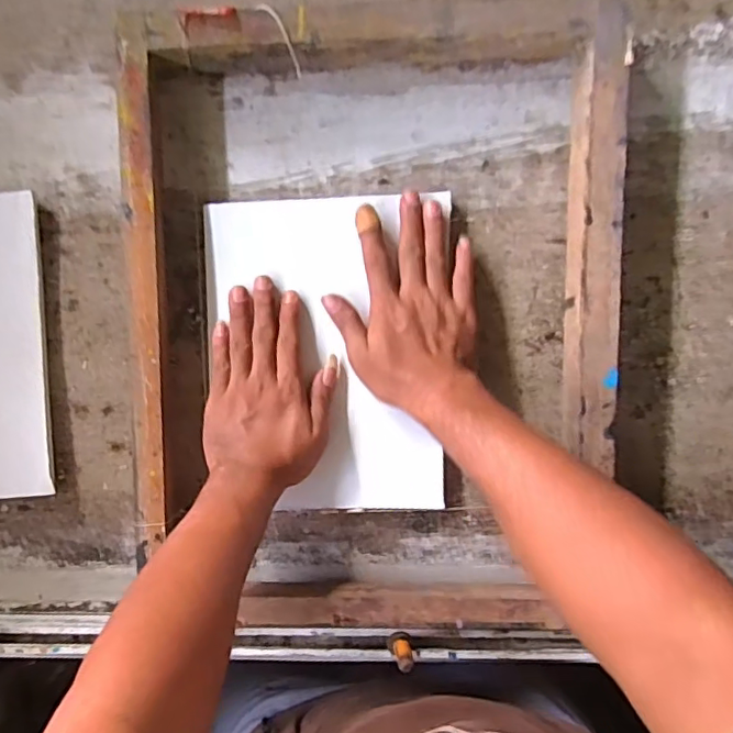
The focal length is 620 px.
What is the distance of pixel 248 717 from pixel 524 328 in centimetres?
47.5

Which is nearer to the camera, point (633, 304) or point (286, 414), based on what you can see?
point (286, 414)

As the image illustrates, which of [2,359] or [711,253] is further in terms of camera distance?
[711,253]

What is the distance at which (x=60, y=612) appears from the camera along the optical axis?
1.727 ft

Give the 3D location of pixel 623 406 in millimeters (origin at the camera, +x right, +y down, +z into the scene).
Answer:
(218, 41, 581)

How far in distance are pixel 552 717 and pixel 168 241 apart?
547 mm

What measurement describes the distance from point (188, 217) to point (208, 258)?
0.04 meters

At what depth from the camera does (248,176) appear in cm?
55.5

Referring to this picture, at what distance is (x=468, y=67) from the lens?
57.0cm

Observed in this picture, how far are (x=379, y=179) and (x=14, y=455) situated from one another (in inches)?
16.09

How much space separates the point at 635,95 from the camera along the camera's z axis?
58.6 centimetres

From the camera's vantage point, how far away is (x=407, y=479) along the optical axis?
55.1cm

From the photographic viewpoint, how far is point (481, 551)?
565mm

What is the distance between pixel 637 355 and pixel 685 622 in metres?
0.28

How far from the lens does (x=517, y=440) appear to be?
17.93 inches

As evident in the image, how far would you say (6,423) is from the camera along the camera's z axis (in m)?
0.51

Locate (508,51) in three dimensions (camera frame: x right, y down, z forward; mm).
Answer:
(103, -242, 540)

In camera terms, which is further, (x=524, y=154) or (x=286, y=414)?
(x=524, y=154)

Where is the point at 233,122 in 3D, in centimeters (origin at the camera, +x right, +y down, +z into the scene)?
(-12.2, -20.7, 55.2)

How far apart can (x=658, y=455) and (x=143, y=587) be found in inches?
17.77

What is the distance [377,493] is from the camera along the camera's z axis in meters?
0.55
